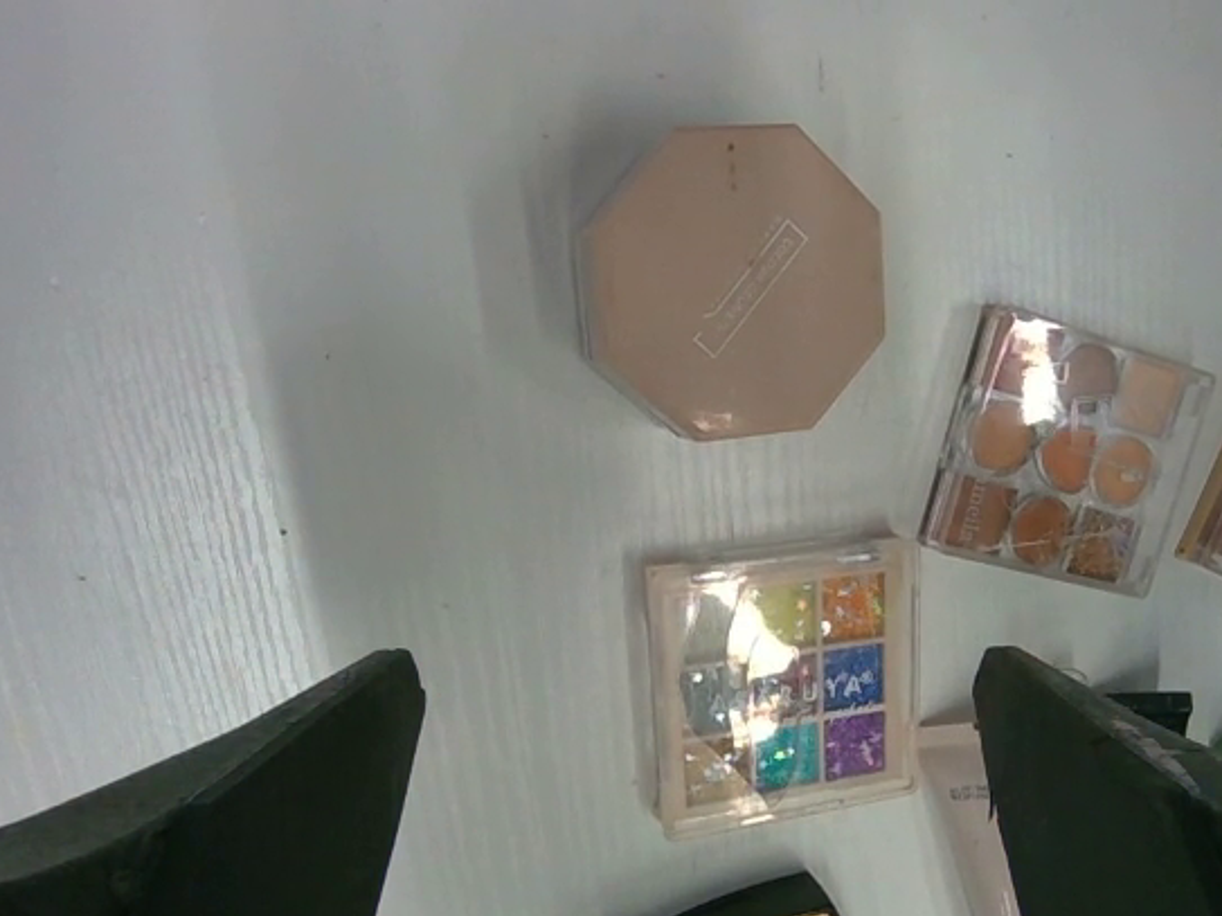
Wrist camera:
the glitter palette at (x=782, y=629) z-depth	24.7 centimetres
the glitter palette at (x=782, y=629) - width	6.9 centimetres
